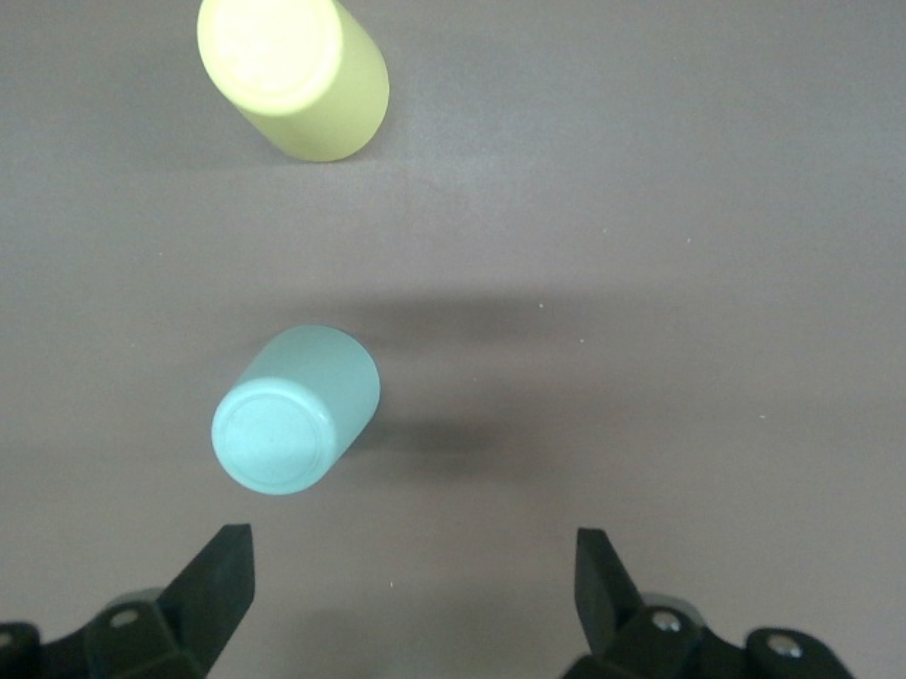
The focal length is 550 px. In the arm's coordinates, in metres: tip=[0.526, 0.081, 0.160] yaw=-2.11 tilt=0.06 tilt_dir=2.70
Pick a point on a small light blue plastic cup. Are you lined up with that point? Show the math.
Small light blue plastic cup: at (303, 399)
Spot straight below the gripper: (433, 393)
Gap right in the picture ≈ -0.055 m
Gap up in the picture ≈ 0.021 m
Picture right, in the arm's axes = (cos(yaw), sin(yaw)) = (cos(-2.11), sin(-2.11)) = (-0.513, -0.858)
Picture up, in the arm's axes = (-sin(yaw), cos(yaw)) = (0.858, -0.513)
Move = gap right × picture right + gap up × picture up = -0.055 × (-0.513, -0.858) + 0.021 × (0.858, -0.513) = (0.046, 0.036) m
Goal = tip + move = (0.526, 0.081) + (0.046, 0.036) = (0.572, 0.117) m
Distance to move = √(0.046² + 0.036²) = 0.058 m
Lined up (within 0.02 m)? 0.058 ≥ 0.02, so no
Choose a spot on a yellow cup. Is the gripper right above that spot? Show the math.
Yellow cup: at (297, 64)
Spot straight below the gripper: (433, 393)
Gap right in the picture ≈ -0.048 m
Gap up in the picture ≈ 0.156 m
Picture right, in the arm's axes = (cos(yaw), sin(yaw)) = (cos(-2.11), sin(-2.11)) = (-0.513, -0.858)
Picture up, in the arm's axes = (-sin(yaw), cos(yaw)) = (0.858, -0.513)
Move = gap right × picture right + gap up × picture up = -0.048 × (-0.513, -0.858) + 0.156 × (0.858, -0.513) = (0.158, -0.039) m
Goal = tip + move = (0.526, 0.081) + (0.158, -0.039) = (0.684, 0.042) m
Distance to move = √(0.158² + (-0.039)²) = 0.163 m
Lined up (within 0.02 m)? 0.163 ≥ 0.02, so no
